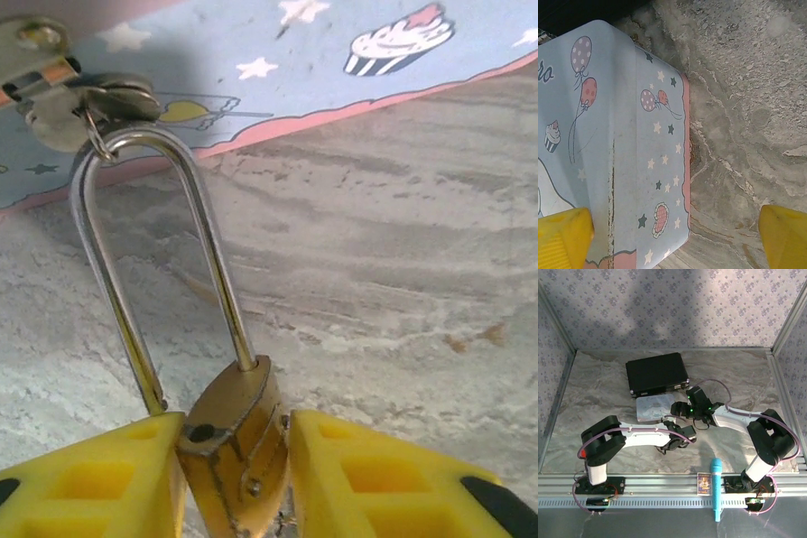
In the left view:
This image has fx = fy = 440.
What move in the plane perpendicular to the gripper's axis makes the tool tip face the pastel blue tin at [312, 67] head-on in mm? Answer in JSON. Count right and down as positive. Answer: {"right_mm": 13, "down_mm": -71}
Tell me how much farther the gripper must advance to line up with the pastel blue tin at [312, 67]. Report lengths in mm. Answer in JSON. Answer: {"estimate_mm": 11}
What's the camera's distance to the brass padlock at [229, 432] in mm? Answer in JSON. Answer: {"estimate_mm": 78}
Lining up with the brass padlock at [229, 432] — what's the left/right and up/down move for the gripper in mm? Answer in JSON. Positive means right and down. Answer: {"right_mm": -1, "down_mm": -12}
